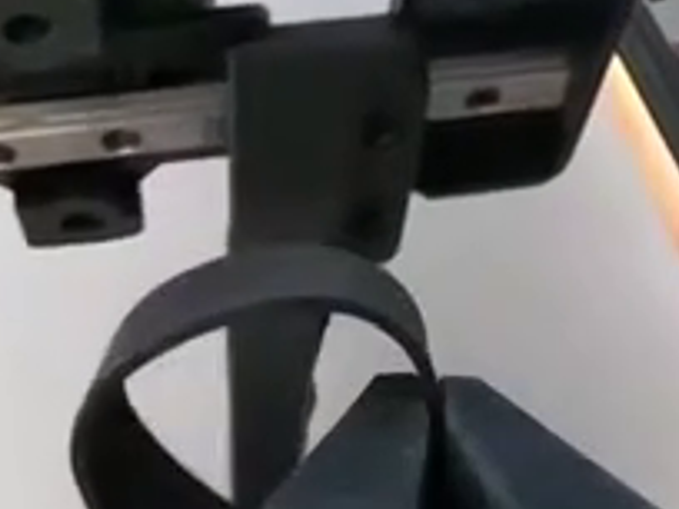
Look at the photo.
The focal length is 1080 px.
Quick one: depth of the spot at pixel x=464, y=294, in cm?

Approximately 36.9 cm

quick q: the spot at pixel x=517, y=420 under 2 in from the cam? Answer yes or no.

No

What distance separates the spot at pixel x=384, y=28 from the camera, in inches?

Approximately 6.1 in

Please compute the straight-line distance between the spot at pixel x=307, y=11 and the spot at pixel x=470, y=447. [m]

Approximately 0.395 m

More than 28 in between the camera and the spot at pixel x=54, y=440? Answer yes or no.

No

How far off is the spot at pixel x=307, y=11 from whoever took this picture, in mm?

Approximately 464 mm

